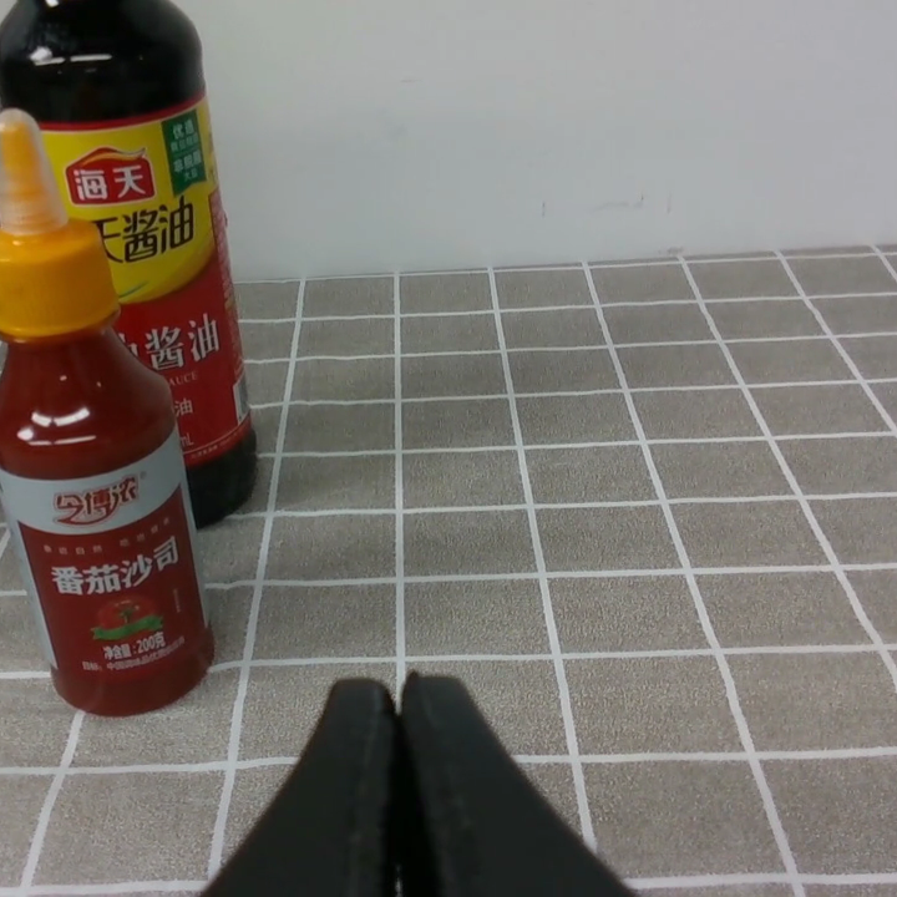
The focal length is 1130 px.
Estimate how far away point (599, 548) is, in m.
0.397
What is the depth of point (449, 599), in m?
0.380
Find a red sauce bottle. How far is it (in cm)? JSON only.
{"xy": [79, 415], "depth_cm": 28.7}
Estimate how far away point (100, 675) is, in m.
0.330
